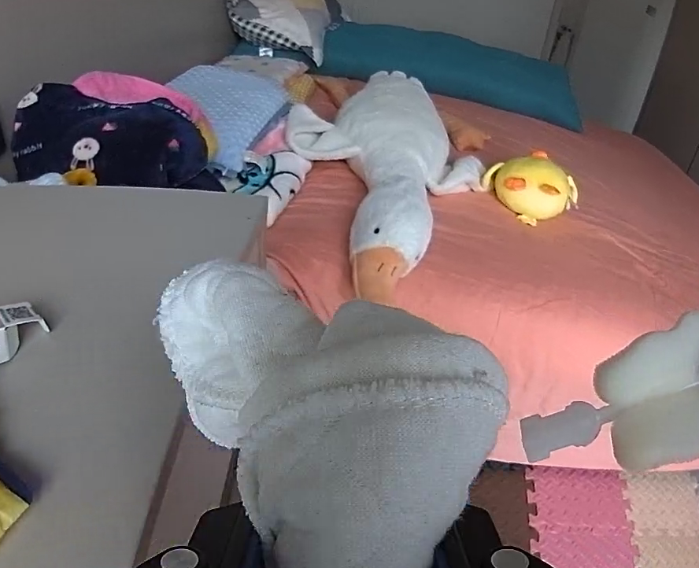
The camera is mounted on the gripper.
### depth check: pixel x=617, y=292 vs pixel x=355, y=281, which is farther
pixel x=617, y=292

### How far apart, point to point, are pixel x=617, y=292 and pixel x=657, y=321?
4.2 in

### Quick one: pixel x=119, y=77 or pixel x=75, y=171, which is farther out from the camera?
pixel x=119, y=77

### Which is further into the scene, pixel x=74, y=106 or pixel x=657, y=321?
pixel x=657, y=321

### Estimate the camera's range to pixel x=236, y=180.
34.5 in

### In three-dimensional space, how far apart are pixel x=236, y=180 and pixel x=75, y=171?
14.7 in

